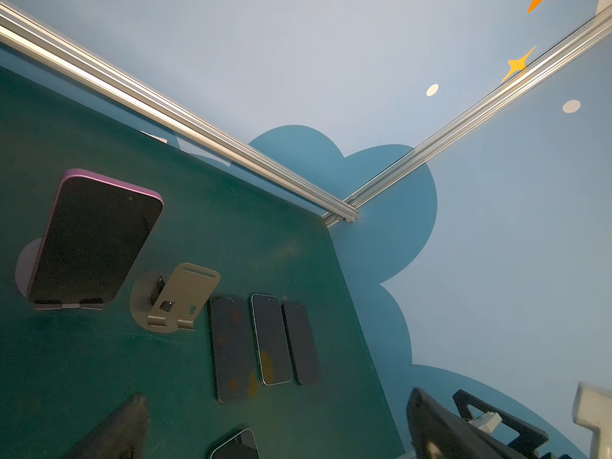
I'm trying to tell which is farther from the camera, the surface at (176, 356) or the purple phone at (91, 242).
the surface at (176, 356)
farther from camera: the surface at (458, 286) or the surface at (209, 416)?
the surface at (458, 286)
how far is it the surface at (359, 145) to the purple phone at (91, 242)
approximately 608 mm
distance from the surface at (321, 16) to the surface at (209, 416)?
approximately 552 mm
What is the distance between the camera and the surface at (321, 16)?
approximately 419 mm
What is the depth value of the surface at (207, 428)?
approximately 293 mm
